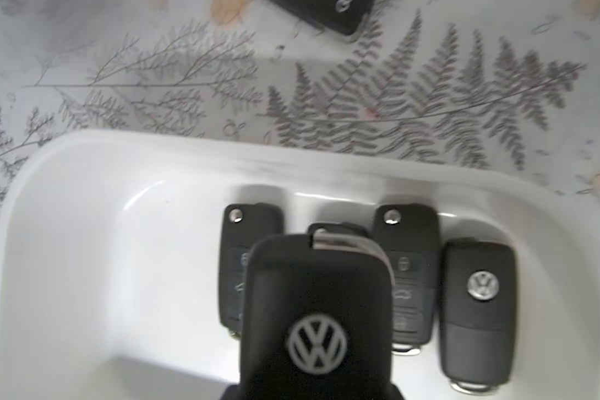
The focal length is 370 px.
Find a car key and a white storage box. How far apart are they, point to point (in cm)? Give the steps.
Car key: at (316, 349), depth ≈ 7.8 cm
White storage box: at (55, 320), depth ≈ 19.3 cm
Offset across the image ≈ 13.8 cm
Depth offset = 19.3 − 7.8 = 11.5 cm
Distance = √(offset across the image² + depth offset²) = √(13.8² + 11.5²) = 18.0 cm
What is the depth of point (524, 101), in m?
0.184
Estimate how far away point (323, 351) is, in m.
0.078
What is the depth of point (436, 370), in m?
0.190
